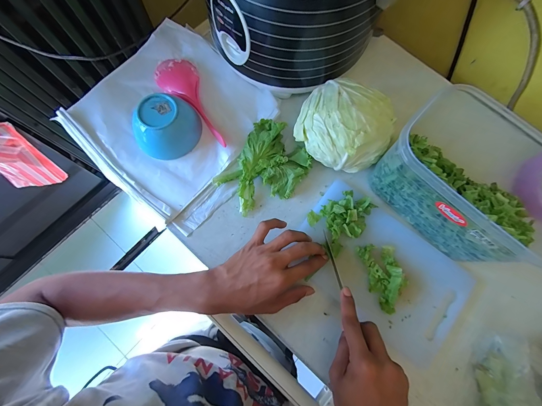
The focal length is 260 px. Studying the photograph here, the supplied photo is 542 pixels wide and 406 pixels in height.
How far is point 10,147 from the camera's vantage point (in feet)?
2.504

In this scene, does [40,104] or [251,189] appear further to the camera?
[40,104]

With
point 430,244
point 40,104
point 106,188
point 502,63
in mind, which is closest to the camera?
point 430,244

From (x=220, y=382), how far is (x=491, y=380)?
0.340 metres

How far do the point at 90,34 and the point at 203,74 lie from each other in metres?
0.240

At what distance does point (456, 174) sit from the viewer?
0.376 metres

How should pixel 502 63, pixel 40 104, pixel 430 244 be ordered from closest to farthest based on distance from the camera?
pixel 430 244 < pixel 502 63 < pixel 40 104

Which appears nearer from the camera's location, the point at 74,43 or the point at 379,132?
the point at 379,132

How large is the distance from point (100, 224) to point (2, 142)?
2.310 ft

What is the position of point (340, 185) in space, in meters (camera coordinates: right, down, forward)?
(0.106, -0.026, 0.396)

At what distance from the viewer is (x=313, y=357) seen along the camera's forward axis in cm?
34.4

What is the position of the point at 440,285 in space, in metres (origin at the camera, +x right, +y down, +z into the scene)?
(0.240, 0.117, 0.371)

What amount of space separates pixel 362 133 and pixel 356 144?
16 mm

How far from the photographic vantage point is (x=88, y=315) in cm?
31.4

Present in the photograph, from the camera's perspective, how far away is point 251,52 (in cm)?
34.9

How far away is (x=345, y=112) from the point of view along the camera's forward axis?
13.54 inches

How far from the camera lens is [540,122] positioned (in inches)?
18.34

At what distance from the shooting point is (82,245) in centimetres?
134.7

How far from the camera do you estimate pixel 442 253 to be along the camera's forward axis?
1.256 ft

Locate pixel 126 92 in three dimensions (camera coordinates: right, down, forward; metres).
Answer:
(-0.237, -0.181, 0.428)

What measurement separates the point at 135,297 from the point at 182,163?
0.653ft

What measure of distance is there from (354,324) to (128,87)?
1.591ft

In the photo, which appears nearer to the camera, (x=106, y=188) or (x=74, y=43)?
(x=74, y=43)
